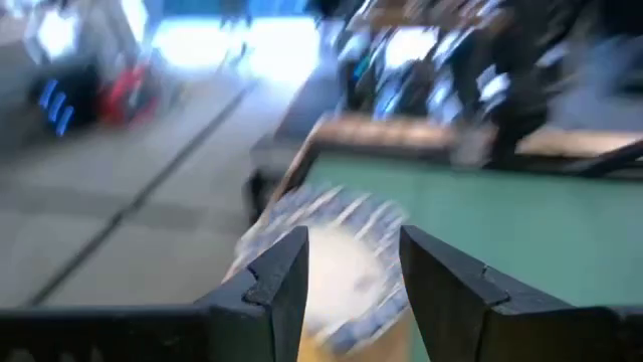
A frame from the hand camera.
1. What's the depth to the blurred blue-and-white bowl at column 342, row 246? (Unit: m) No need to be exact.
about 0.4 metres
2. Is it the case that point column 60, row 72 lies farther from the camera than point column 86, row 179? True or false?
true
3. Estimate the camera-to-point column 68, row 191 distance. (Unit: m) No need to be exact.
about 2.0 metres
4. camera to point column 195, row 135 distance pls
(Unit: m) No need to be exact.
about 2.4 metres
